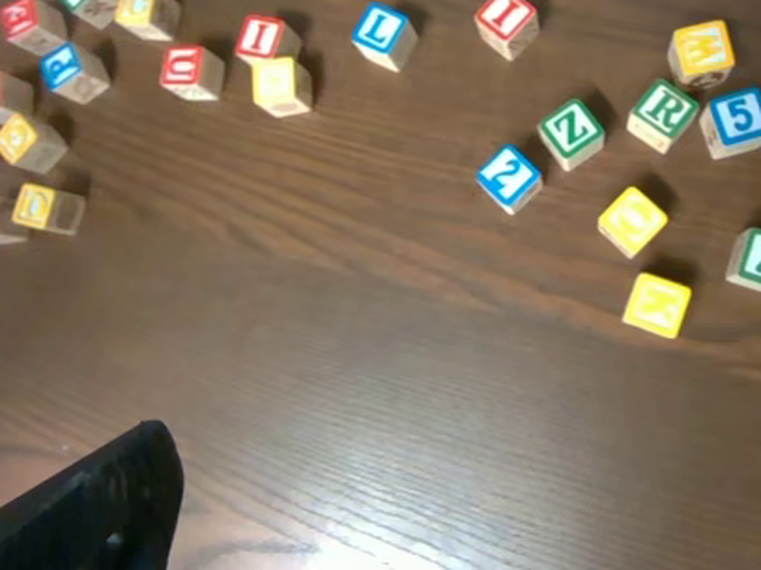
Q: Would the yellow cube seen at 660,298 remain out ahead of the end effector after it moves 13 cm forward?
A: Yes.
Q: Should the jaws be shifted right to match up with the yellow cube seen at 660,298?
A: Yes.
